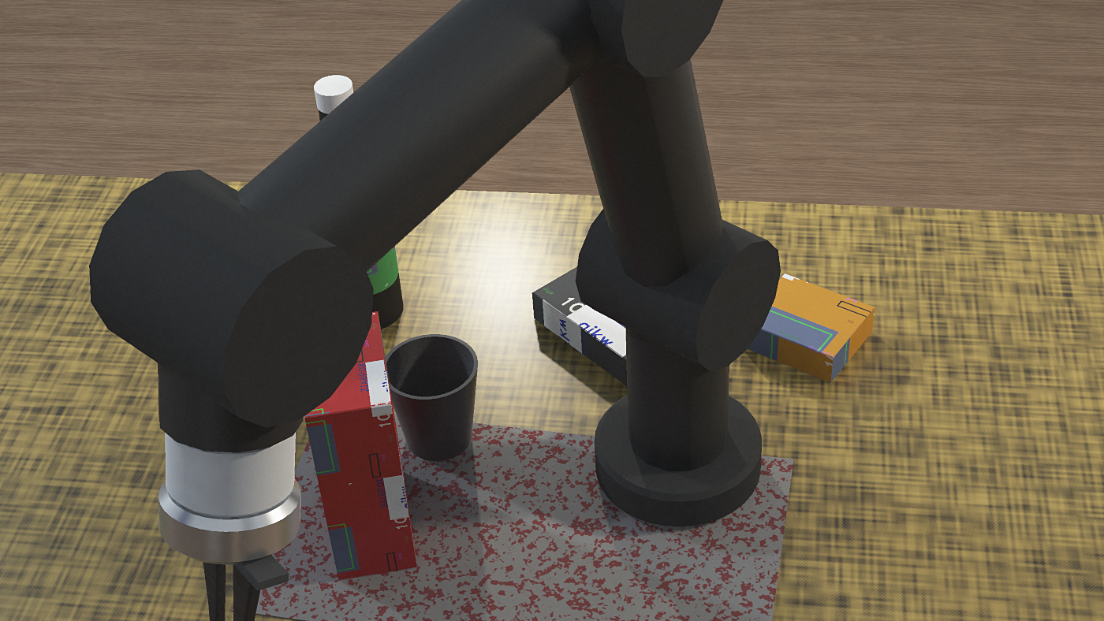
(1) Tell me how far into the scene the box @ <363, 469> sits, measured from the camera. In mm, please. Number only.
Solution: 1103
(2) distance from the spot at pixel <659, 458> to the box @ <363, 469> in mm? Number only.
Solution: 225
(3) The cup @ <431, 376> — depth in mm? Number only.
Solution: 1275
